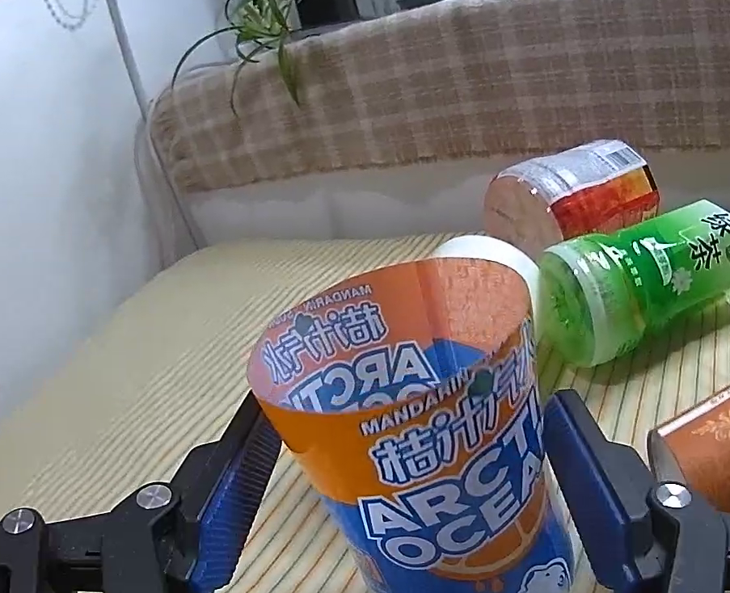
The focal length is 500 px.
1. Point <69, 312> vs point <61, 483>: how much deeper into the scene is the first?
A. 22.7 cm
B. 16.0 cm
C. 11.2 cm
A
2. What's the depth of point <554, 260> in this frame?
A. 41.5 cm
B. 12.5 cm
C. 22.8 cm
C
3. Where along the depth axis is point <191, 191>, counting from the camera?
A. 121.5 cm
B. 172.3 cm
C. 85.6 cm
D. 60.4 cm
D
4. In this picture, how far from the camera is point <329, 432>?
A. 4.3 cm
B. 2.2 cm
C. 17.1 cm
D. 8.6 cm
D
5. camera to point <358, 106> distance pls
A. 42.0 cm
B. 71.2 cm
A
6. Range to point <337, 456>?
A. 8.7 cm
B. 5.5 cm
A
